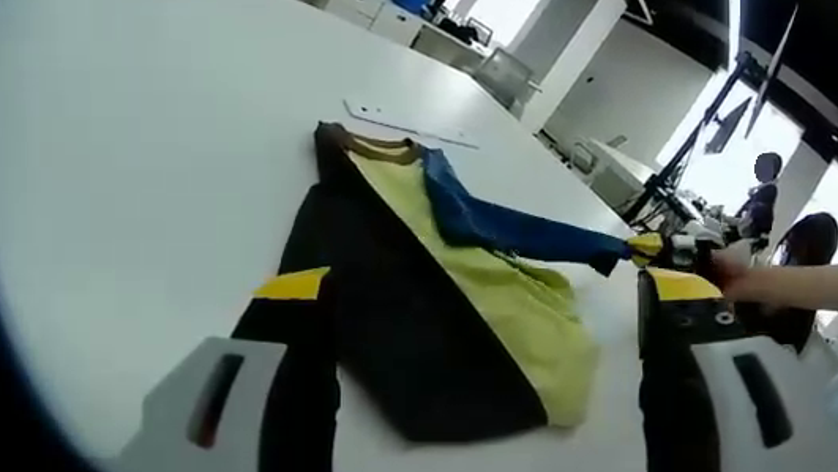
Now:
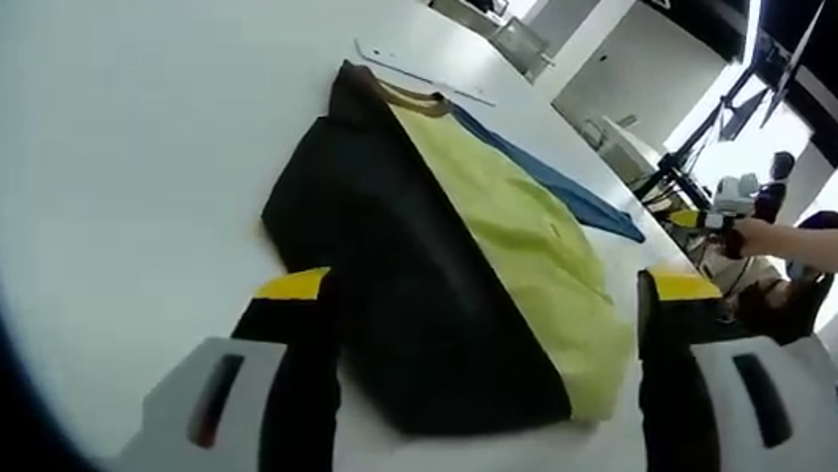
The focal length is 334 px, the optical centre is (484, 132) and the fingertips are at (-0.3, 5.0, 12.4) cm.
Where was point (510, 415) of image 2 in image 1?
[496, 424]
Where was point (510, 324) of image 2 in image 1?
[490, 348]
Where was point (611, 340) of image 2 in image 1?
[580, 357]
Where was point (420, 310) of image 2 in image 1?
[408, 338]
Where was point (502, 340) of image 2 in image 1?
[484, 361]
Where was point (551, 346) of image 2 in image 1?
[526, 365]
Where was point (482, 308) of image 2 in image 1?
[464, 335]
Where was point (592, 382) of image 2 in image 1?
[565, 394]
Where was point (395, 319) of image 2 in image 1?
[388, 346]
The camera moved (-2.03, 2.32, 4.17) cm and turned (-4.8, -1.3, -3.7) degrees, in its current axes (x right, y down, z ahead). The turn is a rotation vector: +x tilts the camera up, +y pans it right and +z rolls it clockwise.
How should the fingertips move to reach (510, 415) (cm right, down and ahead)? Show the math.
Same point in image 1: (496, 424)
Lens distortion: too large to triangulate
Depth by eye ≈ 13.4 cm
Right of the camera ≈ 1.4 cm
Down from the camera ≈ 15.7 cm
From the fingertips = (right, down, depth) - fingertips = (1.4, 15.7, 13.4) - (-0.3, 5.0, 12.4) = (1.7, 10.7, 1.0) cm
Between the fingers? no
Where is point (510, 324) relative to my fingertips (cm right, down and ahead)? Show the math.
Same point in image 1: (490, 348)
Lens distortion: too large to triangulate
Depth by eye ≈ 18.1 cm
Right of the camera ≈ 1.6 cm
Down from the camera ≈ 11.8 cm
From the fingertips = (right, down, depth) - fingertips = (1.6, 11.8, 18.1) - (-0.3, 5.0, 12.4) = (1.9, 6.8, 5.7) cm
Between the fingers? no
